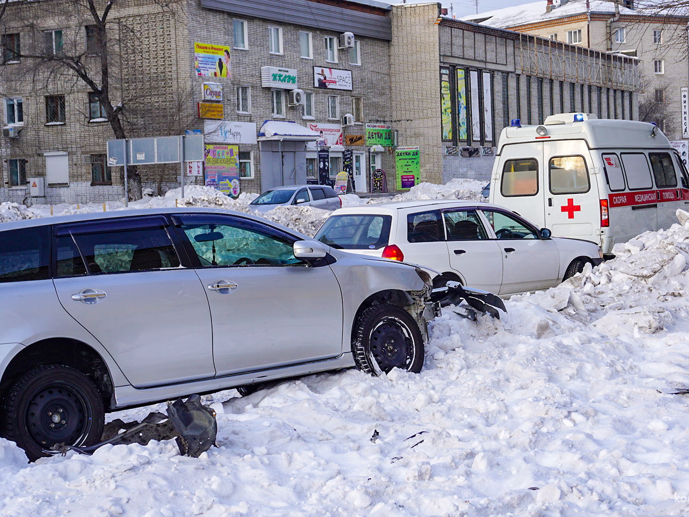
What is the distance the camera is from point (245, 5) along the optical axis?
128 ft

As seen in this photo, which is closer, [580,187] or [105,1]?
[580,187]

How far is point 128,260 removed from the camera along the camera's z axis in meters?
5.67

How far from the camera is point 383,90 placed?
47690 mm

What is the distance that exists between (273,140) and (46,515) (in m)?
36.6

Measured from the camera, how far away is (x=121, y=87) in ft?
124

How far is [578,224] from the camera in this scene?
44.7 ft

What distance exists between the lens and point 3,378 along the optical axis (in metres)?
5.05

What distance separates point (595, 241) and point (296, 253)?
8.36 metres

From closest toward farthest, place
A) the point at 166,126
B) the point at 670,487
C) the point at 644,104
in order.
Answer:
1. the point at 670,487
2. the point at 166,126
3. the point at 644,104

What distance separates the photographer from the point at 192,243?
6.06m

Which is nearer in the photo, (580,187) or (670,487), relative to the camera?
(670,487)

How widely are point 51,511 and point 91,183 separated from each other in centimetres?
3753

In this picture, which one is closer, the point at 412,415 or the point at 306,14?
the point at 412,415

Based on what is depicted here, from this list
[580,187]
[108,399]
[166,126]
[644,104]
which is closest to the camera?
[108,399]

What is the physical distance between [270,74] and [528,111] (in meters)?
21.2

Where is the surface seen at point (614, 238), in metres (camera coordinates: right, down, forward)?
(4.24, -0.31, 13.54)

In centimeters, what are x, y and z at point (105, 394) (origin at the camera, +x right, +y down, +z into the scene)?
(-158, 90, 553)

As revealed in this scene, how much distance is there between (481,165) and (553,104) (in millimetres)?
9960

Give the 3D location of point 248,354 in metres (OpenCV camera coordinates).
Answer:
(-0.69, 0.68, 6.03)

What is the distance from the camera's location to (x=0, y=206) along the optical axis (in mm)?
26472

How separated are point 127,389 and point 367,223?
512 centimetres

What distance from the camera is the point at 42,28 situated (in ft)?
128
